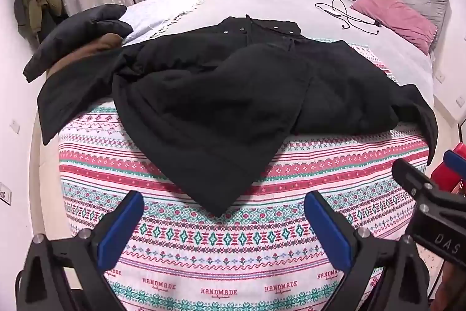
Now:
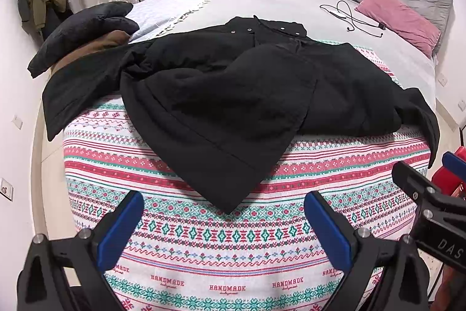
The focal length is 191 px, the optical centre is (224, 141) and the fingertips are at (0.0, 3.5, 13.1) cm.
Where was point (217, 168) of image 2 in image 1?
[207, 170]
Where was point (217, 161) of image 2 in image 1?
[207, 164]
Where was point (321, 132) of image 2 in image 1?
[315, 131]
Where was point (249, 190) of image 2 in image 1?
[240, 192]
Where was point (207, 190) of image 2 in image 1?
[197, 193]
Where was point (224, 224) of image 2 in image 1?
[215, 227]
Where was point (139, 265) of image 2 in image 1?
[131, 269]
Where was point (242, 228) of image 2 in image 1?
[233, 231]
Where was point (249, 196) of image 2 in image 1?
[240, 198]
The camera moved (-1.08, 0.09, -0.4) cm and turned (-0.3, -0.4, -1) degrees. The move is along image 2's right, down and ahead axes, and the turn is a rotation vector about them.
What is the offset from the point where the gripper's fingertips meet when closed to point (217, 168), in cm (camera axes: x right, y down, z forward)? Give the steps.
Match in image 1: (207, 170)
Lens distortion: small
Without the rotation = (207, 170) rotated by (0.3, 0.4, 1) degrees = (208, 169)
Parallax in x = 208 - 217 = -9 px, too small to triangulate
Depth ~ 22.4 cm
Right of the camera = (x - centre x) * depth / focal length = (217 - 224) * 22.4 / 191 = -0.8 cm
Down from the camera = (y - centre y) * depth / focal length = (168 - 141) * 22.4 / 191 = 3.2 cm
From the fingertips = (right, down, depth) - fingertips = (-0.8, 3.2, 22.4) - (0.0, 3.5, 13.1) = (-0.8, -0.3, 9.3) cm
Would closing now pinch that exact spot? no
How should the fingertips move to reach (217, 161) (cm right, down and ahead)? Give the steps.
Match in image 1: (207, 164)
Lens distortion: small
Without the rotation = (207, 164) rotated by (0.3, 0.4, 1) degrees = (208, 163)
Parallax in x = 208 - 217 = -9 px, too small to triangulate
Depth ~ 23.0 cm
Right of the camera = (x - centre x) * depth / focal length = (217 - 224) * 23.0 / 191 = -0.8 cm
Down from the camera = (y - centre y) * depth / focal length = (161 - 141) * 23.0 / 191 = 2.4 cm
From the fingertips = (right, down, depth) - fingertips = (-0.8, 2.4, 23.0) - (0.0, 3.5, 13.1) = (-0.8, -1.1, 9.9) cm
Would closing now pinch that exact spot? no
